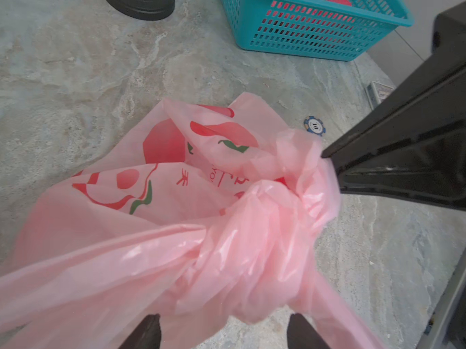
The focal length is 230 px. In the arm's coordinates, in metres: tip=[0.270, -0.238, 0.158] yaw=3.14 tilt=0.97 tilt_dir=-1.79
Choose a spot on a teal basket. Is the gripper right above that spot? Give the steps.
Teal basket: pixel (281, 22)
Going straight down, the gripper lands at: (182, 314)
Gap right in the picture ≈ 0.114 m
Gap up in the picture ≈ 0.381 m
Picture right, in the arm's axes = (cos(yaw), sin(yaw)) = (cos(3.14), sin(3.14)) = (-1.000, 0.002)
Picture up, in the arm's axes = (-sin(yaw), cos(yaw)) = (-0.002, -1.000)
Move = gap right × picture right + gap up × picture up = 0.114 × (-1.000, 0.002) + 0.381 × (-0.002, -1.000) = (-0.115, -0.381) m
Goal = tip + move = (0.270, -0.238) + (-0.115, -0.381) = (0.155, -0.619) m
Distance to move = √((-0.115)² + (-0.381)²) = 0.398 m
Lined up (within 0.02 m)? 0.398 ≥ 0.02, so no
